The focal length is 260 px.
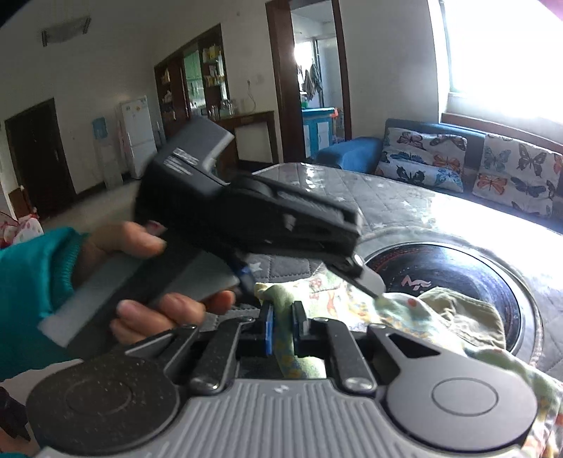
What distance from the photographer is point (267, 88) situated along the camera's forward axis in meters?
2.502

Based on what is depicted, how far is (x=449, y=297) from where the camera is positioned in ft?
0.797

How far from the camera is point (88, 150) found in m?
3.455

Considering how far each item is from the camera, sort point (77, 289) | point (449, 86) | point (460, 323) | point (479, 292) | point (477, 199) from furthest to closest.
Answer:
1. point (449, 86)
2. point (477, 199)
3. point (479, 292)
4. point (460, 323)
5. point (77, 289)

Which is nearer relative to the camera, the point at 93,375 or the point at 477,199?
the point at 93,375

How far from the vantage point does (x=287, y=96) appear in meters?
2.488

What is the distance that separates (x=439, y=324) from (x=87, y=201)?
4821 mm

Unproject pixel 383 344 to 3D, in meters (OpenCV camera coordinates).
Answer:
(0.031, 0.031, 0.072)

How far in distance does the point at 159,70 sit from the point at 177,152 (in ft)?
17.656

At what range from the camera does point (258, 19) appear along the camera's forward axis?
2.090 metres

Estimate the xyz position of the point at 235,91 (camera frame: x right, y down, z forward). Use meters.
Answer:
(-0.582, -1.899, 2.834)

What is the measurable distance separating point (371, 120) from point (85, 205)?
13.613 feet

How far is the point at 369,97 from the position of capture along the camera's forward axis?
6.012 feet

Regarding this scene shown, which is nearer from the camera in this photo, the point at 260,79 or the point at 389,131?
the point at 389,131

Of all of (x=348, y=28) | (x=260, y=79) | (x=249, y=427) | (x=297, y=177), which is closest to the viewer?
(x=249, y=427)

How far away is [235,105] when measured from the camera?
286.9 cm

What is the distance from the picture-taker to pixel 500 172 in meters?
1.165

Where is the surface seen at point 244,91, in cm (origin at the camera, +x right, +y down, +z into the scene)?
(-45.0, -181.9, 274.5)

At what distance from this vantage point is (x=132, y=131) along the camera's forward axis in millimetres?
3682

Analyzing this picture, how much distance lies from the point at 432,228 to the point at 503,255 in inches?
5.37

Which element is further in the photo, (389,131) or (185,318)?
(389,131)

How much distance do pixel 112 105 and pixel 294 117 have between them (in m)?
3.497

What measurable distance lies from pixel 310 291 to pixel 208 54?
4.006 meters
